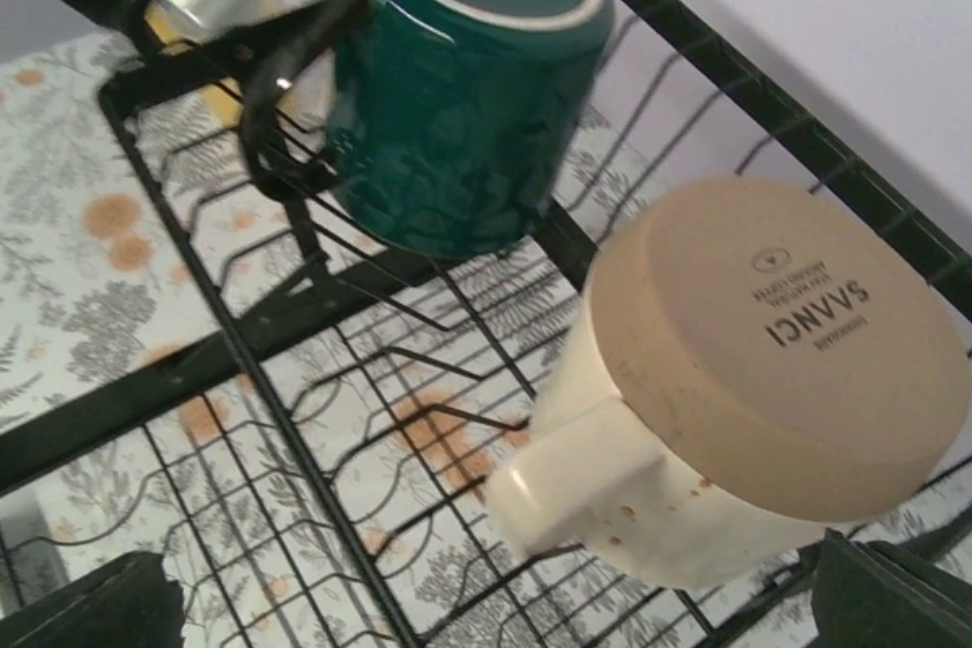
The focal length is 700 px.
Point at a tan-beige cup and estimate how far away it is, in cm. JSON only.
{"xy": [751, 406], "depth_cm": 14.1}
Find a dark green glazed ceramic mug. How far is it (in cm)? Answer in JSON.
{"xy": [464, 28], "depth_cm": 18.5}
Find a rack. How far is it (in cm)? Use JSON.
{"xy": [335, 600], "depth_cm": 39.1}
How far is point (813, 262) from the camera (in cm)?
16.8
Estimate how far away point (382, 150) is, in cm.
21.7
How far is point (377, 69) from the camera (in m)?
0.199
